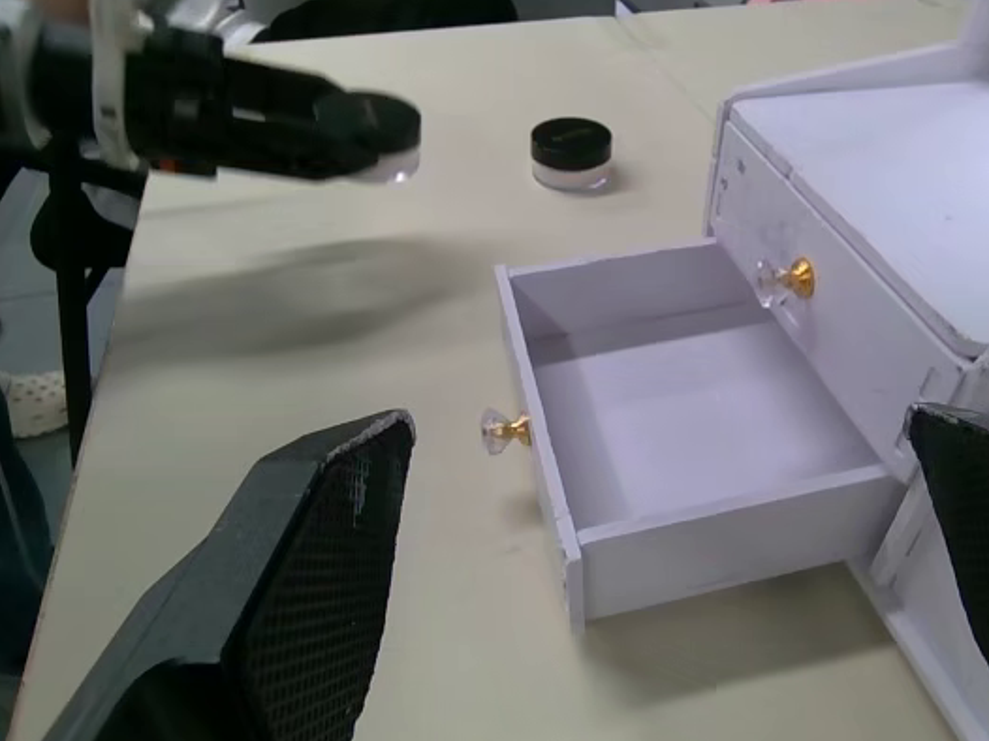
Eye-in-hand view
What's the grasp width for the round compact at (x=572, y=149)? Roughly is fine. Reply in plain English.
0.05 m

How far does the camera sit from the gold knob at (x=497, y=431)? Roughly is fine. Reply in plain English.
The depth is 0.29 m.

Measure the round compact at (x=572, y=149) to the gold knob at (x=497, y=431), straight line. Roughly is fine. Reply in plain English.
Roughly 0.26 m in a straight line.

